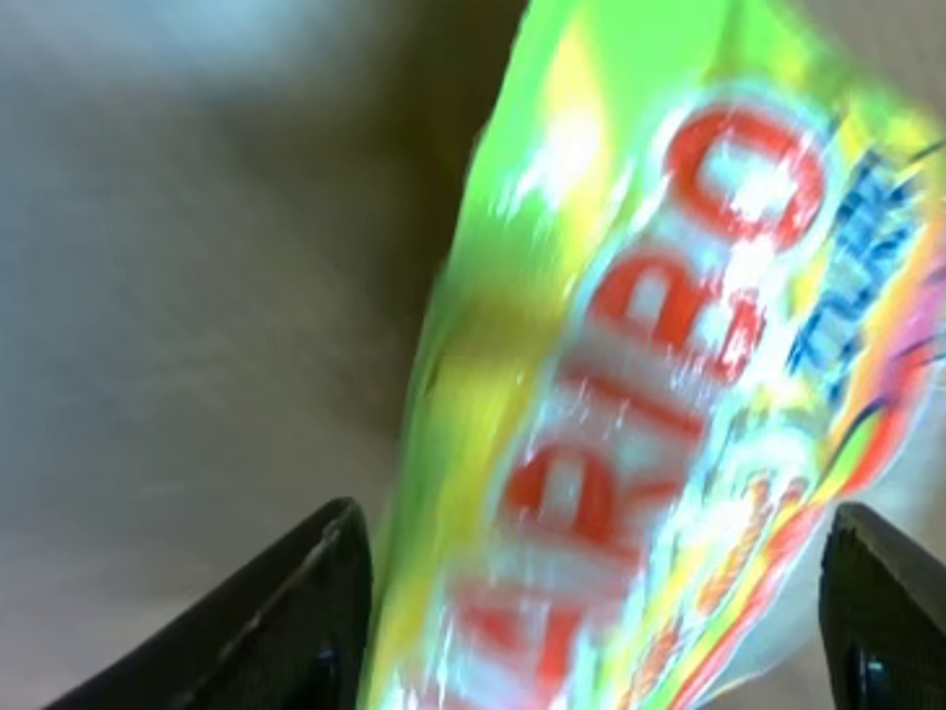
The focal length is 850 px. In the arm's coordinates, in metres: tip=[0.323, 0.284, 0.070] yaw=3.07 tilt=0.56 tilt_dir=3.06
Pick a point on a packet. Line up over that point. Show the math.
Packet: at (723, 315)
Where the gripper would land: (550, 499)
Error right in the picture ≈ 0.027 m
Error up in the picture ≈ 0.017 m
Picture right, in the arm's axes = (cos(yaw), sin(yaw)) = (cos(3.07), sin(3.07)) = (-0.997, 0.072)
Picture up, in the arm's axes = (-sin(yaw), cos(yaw)) = (-0.072, -0.997)
Move = error right × picture right + error up × picture up = 0.027 × (-0.997, 0.072) + 0.017 × (-0.072, -0.997) = (-0.028, -0.015) m
Goal = tip + move = (0.323, 0.284) + (-0.028, -0.015) = (0.295, 0.269) m
Length of the move = √((-0.028)² + (-0.015)²) = 0.032 m
Lined up already (within 0.02 m)? 0.032 ≥ 0.02, so no
